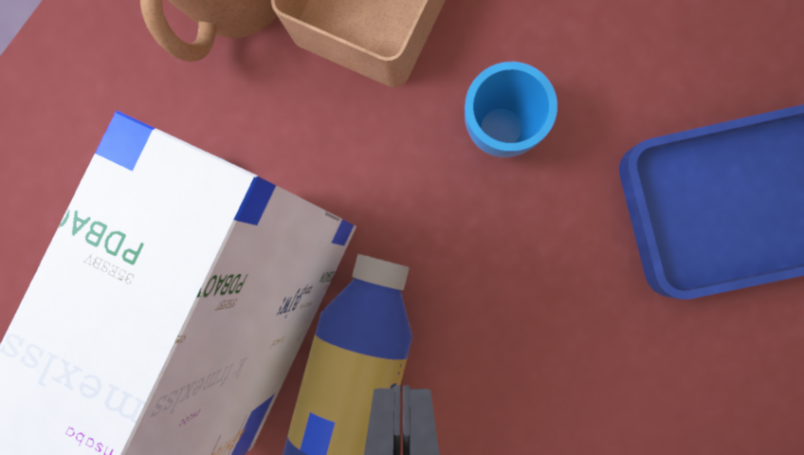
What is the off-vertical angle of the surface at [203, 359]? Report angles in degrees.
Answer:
0
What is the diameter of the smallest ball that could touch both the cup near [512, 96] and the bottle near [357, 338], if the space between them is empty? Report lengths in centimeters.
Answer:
8
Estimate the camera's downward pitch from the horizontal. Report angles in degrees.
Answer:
84
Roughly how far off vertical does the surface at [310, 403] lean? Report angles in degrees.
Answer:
53
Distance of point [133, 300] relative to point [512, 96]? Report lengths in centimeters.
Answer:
24
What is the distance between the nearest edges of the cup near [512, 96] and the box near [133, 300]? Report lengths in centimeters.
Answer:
8
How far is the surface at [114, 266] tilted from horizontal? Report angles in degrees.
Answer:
0
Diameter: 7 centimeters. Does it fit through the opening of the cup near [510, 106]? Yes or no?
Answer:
no
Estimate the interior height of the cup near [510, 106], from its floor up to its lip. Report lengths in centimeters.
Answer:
5
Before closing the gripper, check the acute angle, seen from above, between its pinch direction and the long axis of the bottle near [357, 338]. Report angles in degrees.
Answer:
76
